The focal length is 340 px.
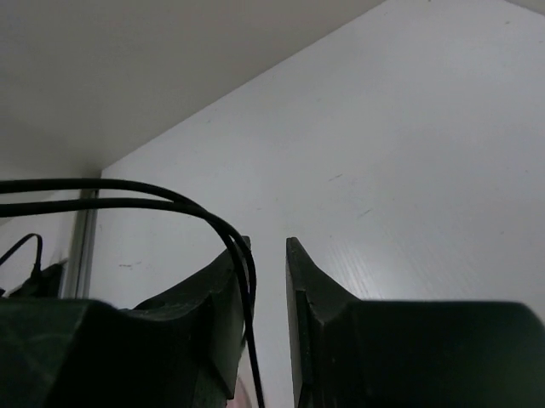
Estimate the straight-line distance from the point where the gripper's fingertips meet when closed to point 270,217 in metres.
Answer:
0.26

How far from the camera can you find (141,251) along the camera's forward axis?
46.7cm

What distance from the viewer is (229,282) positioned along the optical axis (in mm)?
100

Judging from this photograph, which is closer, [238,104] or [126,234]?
[126,234]

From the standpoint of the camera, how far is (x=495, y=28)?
17.12 inches

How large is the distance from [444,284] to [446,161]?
138 millimetres

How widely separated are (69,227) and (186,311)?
60.1 centimetres

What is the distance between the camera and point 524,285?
0.26m

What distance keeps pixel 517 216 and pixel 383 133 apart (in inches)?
6.86

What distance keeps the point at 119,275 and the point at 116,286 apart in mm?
14

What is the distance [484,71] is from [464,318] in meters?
0.47

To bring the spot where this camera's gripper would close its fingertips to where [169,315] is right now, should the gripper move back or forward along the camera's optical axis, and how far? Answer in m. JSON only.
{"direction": "back", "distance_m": 0.088}

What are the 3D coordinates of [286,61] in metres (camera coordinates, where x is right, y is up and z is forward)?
(0.012, 0.250, 0.595)

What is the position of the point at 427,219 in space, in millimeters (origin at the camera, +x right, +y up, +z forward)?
(144, -18, 325)

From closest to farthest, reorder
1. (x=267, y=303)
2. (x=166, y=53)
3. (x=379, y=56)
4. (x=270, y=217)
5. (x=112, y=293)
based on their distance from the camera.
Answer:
1. (x=267, y=303)
2. (x=270, y=217)
3. (x=112, y=293)
4. (x=379, y=56)
5. (x=166, y=53)

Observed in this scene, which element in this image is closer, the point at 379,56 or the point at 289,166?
the point at 289,166

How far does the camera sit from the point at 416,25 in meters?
0.51

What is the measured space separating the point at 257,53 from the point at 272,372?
19.63 inches

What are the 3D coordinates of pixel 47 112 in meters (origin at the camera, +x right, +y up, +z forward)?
(-0.385, 0.147, 0.547)

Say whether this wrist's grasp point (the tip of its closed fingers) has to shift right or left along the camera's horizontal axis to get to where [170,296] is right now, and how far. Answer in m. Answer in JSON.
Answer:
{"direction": "left", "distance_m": 0.021}

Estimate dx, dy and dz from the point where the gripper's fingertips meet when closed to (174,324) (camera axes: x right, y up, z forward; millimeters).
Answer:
(-11, 0, -96)

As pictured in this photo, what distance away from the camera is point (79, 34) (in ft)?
1.60

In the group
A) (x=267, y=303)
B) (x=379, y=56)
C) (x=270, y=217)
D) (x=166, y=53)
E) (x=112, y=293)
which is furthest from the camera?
(x=166, y=53)

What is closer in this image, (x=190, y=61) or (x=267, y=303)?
(x=267, y=303)

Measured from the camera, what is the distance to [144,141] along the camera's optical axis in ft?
2.07

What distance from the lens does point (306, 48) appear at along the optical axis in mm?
593

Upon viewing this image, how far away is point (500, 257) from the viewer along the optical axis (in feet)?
0.92
